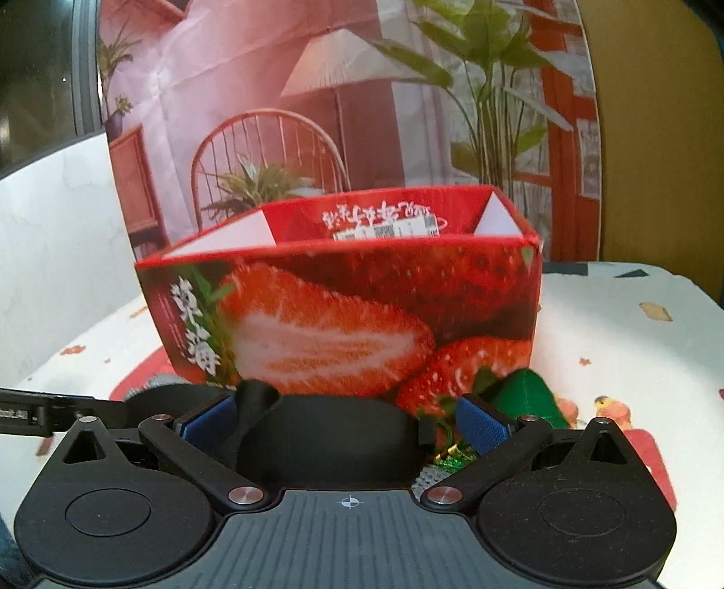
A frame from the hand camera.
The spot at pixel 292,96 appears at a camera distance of 0.59 m.
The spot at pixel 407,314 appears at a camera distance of 0.20 m.
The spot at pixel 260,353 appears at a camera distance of 0.25 m.
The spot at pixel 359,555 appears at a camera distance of 0.04 m.
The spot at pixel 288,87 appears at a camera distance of 0.58 m.
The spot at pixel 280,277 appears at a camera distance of 0.21 m.
